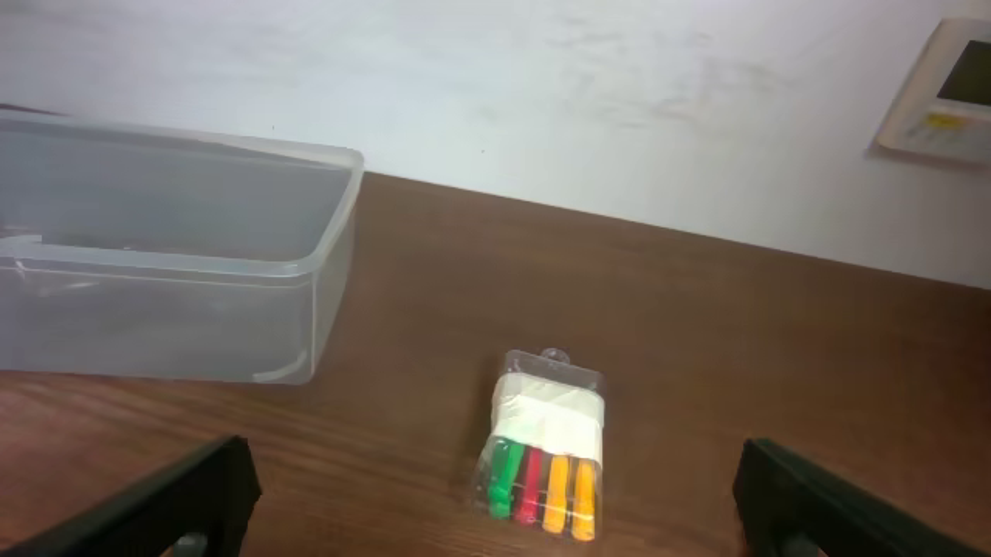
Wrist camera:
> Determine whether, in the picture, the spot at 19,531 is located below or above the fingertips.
below
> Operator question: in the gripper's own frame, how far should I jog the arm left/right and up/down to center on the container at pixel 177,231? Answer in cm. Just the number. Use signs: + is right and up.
[-27.3, -7.2]
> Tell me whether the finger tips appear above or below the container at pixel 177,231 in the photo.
below
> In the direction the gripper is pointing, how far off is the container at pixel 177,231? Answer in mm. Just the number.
334
